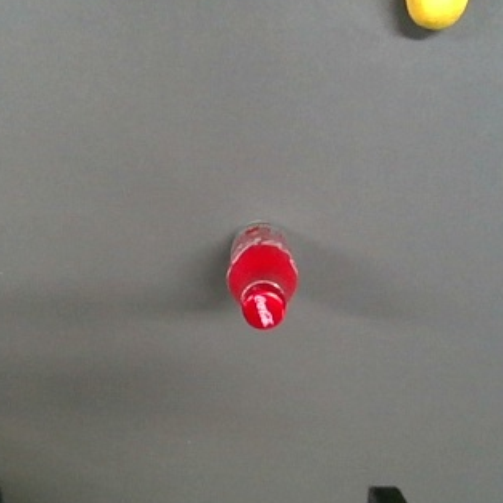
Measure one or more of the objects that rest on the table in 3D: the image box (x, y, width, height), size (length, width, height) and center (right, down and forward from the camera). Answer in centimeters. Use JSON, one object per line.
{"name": "red bottle", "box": [227, 223, 71, 107], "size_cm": [4.4, 4.3, 19.5], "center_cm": [0.7, 0.4, 47.1]}

